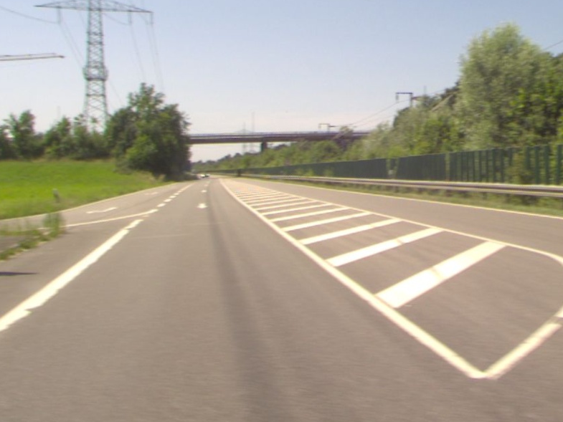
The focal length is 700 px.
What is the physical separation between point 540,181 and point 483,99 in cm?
915

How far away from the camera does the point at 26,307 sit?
8.97 meters

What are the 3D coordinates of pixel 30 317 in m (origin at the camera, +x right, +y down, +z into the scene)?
(-2.59, 1.06, 7.95)

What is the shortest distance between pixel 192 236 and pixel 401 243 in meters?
5.53

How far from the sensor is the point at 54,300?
895cm

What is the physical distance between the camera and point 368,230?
16.5 m

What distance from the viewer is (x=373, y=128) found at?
59965 mm

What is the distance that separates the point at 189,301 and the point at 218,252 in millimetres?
5010

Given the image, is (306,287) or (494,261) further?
(494,261)

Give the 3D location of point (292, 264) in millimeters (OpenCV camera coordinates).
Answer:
(199, 802, 11249)

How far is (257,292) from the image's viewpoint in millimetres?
8860

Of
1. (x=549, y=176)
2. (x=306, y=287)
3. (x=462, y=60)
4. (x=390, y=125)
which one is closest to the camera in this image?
(x=306, y=287)

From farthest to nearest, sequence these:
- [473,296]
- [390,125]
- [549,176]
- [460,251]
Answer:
[390,125]
[549,176]
[460,251]
[473,296]

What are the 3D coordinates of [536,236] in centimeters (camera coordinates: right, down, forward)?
(507, 51, 1343)

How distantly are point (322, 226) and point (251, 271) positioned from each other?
751 centimetres

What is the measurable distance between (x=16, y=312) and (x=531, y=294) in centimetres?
587

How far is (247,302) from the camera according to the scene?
27.0ft

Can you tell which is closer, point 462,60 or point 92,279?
point 92,279

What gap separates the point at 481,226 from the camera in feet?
53.1

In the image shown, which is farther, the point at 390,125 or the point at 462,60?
the point at 390,125

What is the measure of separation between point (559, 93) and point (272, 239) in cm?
1704

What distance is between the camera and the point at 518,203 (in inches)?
913

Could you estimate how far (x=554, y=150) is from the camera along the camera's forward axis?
24513 millimetres
